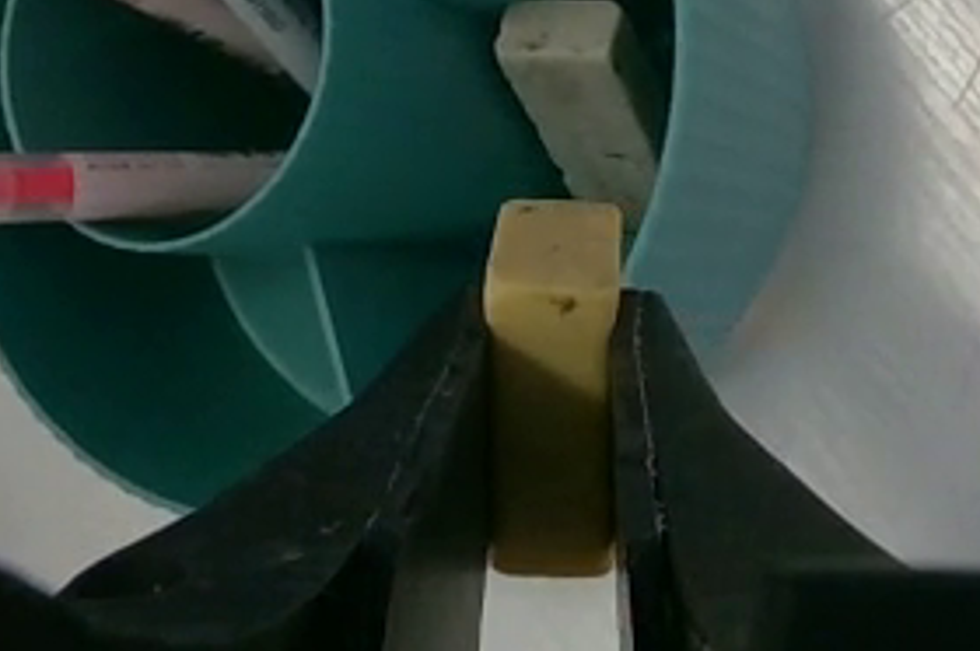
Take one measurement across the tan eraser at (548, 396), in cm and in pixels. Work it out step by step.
Real size ≈ 3.7 cm
Endpoints: (542, 575), (555, 204)
Size in the image = √((555 - 542)² + (575 - 204)²) = 371 px
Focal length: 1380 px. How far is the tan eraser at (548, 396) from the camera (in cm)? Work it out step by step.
Depth = focal length × real size / size in the image = 1380 × 3.7 / 371 = 13.8 cm
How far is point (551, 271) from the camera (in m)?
0.13
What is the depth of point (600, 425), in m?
0.13
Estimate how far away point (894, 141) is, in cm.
27.6
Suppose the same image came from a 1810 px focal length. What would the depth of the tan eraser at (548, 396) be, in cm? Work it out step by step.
Depth = focal length × real size / size in the image = 1810 × 3.7 / 371 = 18.1 cm
